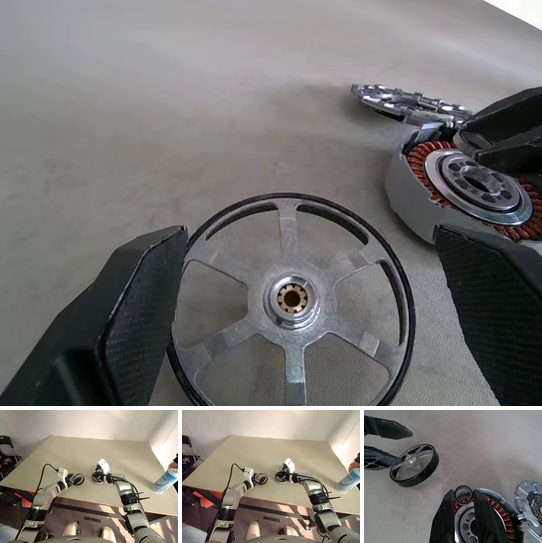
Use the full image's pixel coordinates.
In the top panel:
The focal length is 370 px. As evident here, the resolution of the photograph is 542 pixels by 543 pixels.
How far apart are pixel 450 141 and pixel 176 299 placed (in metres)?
0.198

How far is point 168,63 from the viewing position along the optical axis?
26.6 centimetres

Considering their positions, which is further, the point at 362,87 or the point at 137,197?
the point at 362,87

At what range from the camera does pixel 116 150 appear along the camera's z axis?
0.622 feet

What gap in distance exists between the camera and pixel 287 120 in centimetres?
24.3

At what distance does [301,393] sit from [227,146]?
0.467 feet

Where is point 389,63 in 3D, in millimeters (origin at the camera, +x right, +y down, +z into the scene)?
(115, -136, 354)

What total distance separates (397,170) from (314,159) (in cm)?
5.0

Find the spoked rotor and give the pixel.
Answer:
(290, 298)

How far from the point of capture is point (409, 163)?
7.81 inches

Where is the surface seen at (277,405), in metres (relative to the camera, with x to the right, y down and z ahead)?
(0.002, 0.063, 0.110)

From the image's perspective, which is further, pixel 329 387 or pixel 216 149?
pixel 216 149

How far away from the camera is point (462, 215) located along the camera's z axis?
17.1 cm

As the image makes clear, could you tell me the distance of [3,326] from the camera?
116 millimetres

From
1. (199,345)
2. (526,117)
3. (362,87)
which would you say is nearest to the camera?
(199,345)

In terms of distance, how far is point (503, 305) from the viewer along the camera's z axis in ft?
0.235

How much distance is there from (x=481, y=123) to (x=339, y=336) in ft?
0.427

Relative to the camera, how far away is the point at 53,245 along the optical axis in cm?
14.2
